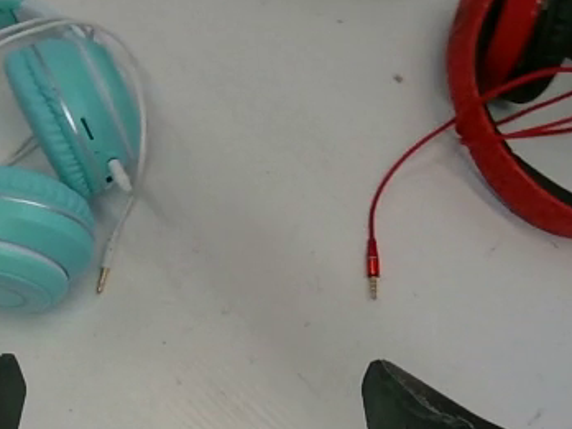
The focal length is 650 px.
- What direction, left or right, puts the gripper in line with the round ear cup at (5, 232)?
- Left.
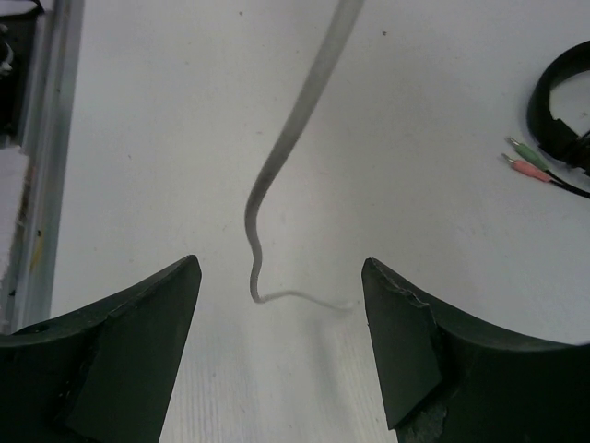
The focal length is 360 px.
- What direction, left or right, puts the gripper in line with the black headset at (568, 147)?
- Right.
